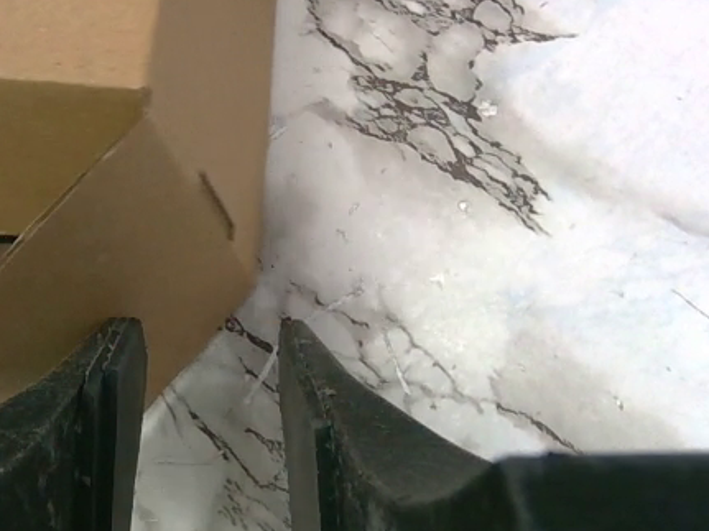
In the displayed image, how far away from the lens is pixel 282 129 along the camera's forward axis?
21.4 cm

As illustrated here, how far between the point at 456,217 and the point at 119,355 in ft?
0.354

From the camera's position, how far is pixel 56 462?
79 millimetres

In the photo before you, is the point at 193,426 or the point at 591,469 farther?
the point at 193,426

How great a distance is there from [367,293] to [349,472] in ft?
0.400

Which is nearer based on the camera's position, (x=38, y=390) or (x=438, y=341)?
(x=38, y=390)

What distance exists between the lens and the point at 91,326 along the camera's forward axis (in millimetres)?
142

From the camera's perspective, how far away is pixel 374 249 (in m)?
0.198

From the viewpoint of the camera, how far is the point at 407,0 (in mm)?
221

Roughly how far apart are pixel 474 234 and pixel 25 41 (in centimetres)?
12.2

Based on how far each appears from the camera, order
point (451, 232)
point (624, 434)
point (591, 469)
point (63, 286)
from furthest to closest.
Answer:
point (451, 232) → point (624, 434) → point (63, 286) → point (591, 469)

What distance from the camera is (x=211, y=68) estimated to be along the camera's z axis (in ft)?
0.479

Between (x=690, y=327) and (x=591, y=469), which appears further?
(x=690, y=327)

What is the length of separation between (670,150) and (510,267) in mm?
49

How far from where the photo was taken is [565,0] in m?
0.212

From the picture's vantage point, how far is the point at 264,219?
0.676ft

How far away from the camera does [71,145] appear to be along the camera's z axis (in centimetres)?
11.9

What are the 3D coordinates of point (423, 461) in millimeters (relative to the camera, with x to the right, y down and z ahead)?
(7, 20, 77)

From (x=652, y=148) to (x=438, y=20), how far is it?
0.070 meters

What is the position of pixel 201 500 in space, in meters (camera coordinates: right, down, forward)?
(-0.040, 0.061, 0.184)

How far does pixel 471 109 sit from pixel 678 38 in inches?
2.17

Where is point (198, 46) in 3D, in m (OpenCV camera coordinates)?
(-0.031, -0.043, 0.137)

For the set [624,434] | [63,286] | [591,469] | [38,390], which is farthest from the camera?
[624,434]
